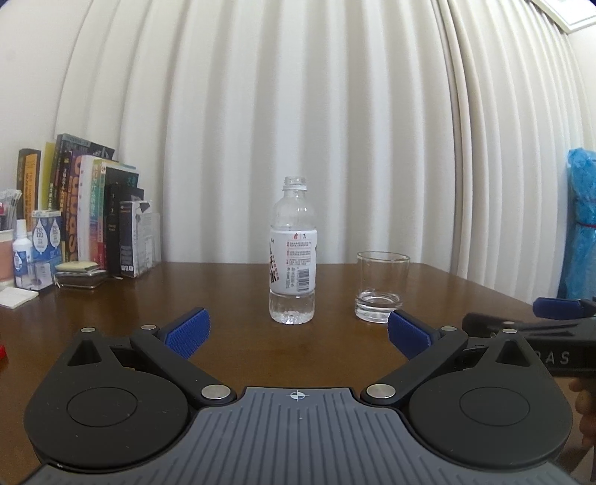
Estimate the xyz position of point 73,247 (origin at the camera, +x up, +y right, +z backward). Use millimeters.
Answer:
(0, -468, -437)

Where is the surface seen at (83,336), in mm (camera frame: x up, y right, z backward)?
(-32, -79, -75)

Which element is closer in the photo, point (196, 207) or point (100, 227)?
point (100, 227)

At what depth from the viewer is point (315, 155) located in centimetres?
73.5

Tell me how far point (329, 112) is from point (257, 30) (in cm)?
34.7

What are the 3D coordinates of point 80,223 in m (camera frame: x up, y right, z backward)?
(0.051, -0.452, -0.444)

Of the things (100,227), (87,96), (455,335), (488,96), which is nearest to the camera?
(455,335)

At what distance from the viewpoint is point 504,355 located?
0.249ft

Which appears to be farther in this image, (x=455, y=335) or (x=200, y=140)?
(x=200, y=140)

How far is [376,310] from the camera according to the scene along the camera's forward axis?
354mm

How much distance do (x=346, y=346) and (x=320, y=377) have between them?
68 mm

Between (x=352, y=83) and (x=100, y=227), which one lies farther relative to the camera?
(x=352, y=83)

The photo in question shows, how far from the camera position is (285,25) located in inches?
25.27

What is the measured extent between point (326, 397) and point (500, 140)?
3.503 ft

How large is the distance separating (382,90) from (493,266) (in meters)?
0.674

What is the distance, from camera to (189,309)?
14.74 inches

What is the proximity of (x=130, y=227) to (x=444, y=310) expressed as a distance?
57.8cm

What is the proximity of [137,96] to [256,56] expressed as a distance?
0.358 metres

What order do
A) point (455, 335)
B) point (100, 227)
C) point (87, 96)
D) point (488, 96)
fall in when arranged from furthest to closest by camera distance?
1. point (488, 96)
2. point (87, 96)
3. point (100, 227)
4. point (455, 335)

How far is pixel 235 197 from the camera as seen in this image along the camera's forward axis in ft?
2.327

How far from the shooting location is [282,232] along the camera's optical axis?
0.326m

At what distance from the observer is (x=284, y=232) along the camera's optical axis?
325 millimetres

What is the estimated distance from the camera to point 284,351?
280mm
